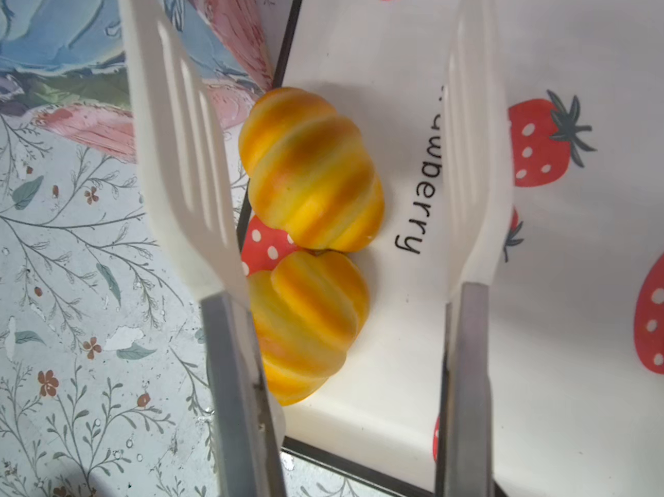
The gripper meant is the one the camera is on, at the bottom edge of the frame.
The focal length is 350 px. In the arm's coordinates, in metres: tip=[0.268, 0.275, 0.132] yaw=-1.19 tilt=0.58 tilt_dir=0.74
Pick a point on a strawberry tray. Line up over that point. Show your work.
Strawberry tray: at (657, 84)
Where the gripper would land: (403, 395)
Gap right in the picture ≈ 0.137 m
Gap up in the picture ≈ 0.159 m
Picture right, in the arm's axes = (cos(yaw), sin(yaw)) = (cos(-1.19), sin(-1.19)) = (0.372, -0.928)
Picture up, in the arm's axes = (-sin(yaw), cos(yaw)) = (0.928, 0.372)
Move = gap right · picture right + gap up · picture up = 0.137 · (0.372, -0.928) + 0.159 · (0.928, 0.372) = (0.199, -0.068) m
Goal = tip + move = (0.268, 0.275) + (0.199, -0.068) = (0.467, 0.207) m
Length of the move = √(0.199² + (-0.068)²) = 0.210 m
Lined up to begin with (within 0.02 m)? 0.210 ≥ 0.02, so no
